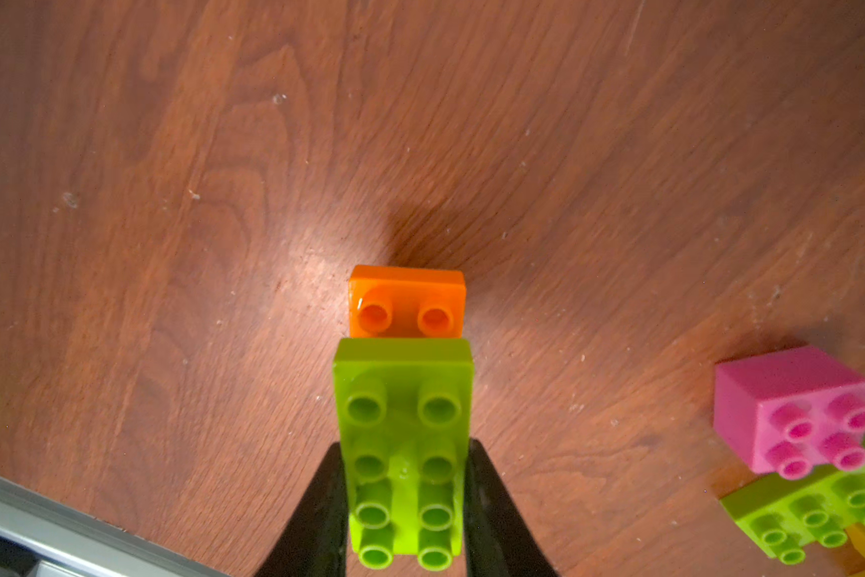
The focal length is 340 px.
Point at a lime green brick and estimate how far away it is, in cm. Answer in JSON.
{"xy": [403, 444], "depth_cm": 7.9}
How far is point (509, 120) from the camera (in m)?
0.101
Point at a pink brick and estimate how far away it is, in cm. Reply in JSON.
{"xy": [793, 407], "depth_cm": 10.8}
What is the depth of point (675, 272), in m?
0.116
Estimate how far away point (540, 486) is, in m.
0.156
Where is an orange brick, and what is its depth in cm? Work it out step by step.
Location: (406, 301)
Edges: (348, 301), (465, 302)
Apparent size = √((465 - 348)² + (302 - 301)²) = 117 px
True size ≈ 3.2 cm
Distance from the camera = focal length × true size / apparent size = 340 × 3.2 / 117 = 9.3 cm
